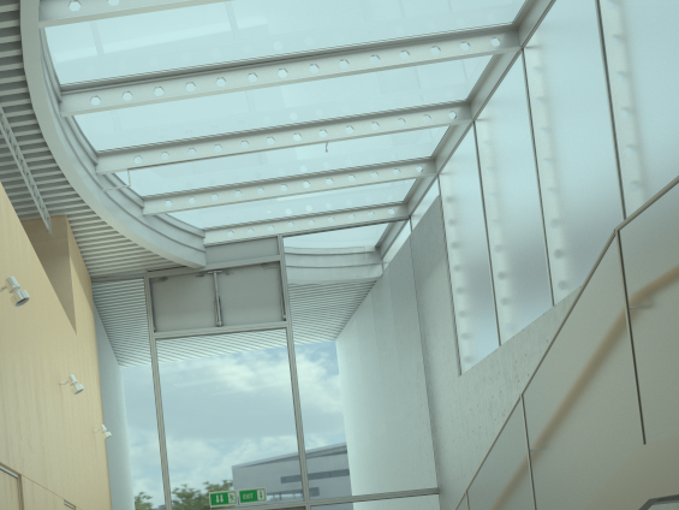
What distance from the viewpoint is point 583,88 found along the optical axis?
372 inches

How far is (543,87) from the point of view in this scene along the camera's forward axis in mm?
10356

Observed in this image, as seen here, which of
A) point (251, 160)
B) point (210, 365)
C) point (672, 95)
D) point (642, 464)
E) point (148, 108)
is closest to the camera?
point (642, 464)

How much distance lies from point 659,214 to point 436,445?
10.4m

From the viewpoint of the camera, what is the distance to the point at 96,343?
14475 mm

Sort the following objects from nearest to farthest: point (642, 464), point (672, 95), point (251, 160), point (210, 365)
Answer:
point (642, 464) < point (672, 95) < point (251, 160) < point (210, 365)

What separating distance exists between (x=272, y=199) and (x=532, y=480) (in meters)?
8.89

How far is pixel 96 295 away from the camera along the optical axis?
48.5ft

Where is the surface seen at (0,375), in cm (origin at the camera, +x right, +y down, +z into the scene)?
(-208, 71, 616)

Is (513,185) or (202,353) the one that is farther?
(202,353)

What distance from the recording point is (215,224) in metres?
15.1

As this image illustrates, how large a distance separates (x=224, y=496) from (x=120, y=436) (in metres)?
1.71

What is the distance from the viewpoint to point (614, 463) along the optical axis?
197 inches

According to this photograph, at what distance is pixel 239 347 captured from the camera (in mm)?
14843

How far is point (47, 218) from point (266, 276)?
4.09 metres

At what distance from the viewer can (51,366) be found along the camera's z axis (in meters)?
8.79

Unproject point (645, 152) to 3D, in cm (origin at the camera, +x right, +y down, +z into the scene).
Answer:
(227, -71, 829)

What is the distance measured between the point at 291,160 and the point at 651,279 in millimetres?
8907

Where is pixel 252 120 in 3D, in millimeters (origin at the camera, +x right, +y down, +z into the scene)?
(-964, -1410, 11815)

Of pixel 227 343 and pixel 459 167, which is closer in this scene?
pixel 459 167

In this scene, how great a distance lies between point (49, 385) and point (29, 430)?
1517 millimetres

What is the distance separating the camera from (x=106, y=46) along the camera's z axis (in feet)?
31.3

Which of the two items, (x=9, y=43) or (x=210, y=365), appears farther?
(x=210, y=365)
